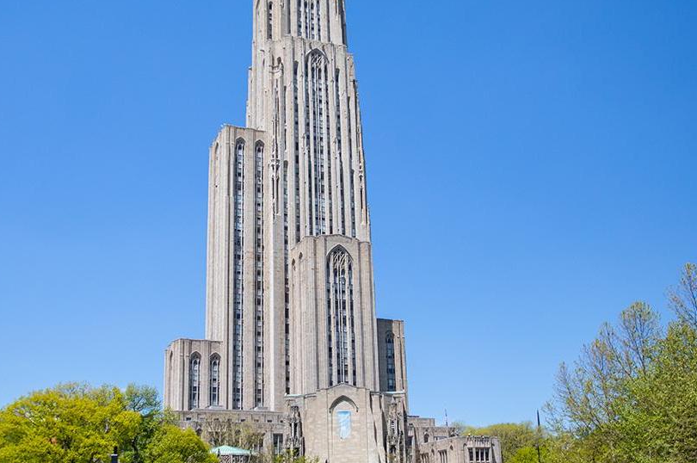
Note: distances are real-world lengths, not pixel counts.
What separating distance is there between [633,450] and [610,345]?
866 cm

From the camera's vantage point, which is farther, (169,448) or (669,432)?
(169,448)

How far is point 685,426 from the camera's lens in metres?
43.0

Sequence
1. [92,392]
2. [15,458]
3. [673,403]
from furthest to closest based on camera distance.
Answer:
[92,392], [15,458], [673,403]

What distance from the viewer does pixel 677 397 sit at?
140 ft

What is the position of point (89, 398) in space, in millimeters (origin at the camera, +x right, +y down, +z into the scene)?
(-22936, 14793, 70931)

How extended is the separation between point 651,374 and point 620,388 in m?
5.88

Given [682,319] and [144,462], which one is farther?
[144,462]

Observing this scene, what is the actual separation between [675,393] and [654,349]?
397 inches

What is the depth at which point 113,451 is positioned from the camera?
214ft

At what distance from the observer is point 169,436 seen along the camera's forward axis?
7657cm

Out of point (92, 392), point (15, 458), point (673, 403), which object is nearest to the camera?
point (673, 403)

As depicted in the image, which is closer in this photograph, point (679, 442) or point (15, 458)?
point (679, 442)

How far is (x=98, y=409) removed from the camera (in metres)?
66.8

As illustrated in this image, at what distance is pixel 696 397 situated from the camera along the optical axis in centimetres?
4002

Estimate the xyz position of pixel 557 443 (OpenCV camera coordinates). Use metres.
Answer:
(15.20, 15.48, 60.05)

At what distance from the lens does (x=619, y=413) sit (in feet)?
169

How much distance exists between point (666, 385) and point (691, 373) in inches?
96.2

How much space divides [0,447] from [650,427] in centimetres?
5077

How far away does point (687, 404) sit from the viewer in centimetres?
4153

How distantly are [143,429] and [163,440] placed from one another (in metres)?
3.29

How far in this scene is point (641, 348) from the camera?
55.9m

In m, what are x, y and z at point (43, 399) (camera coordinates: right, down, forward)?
(-25.53, 14.08, 67.00)
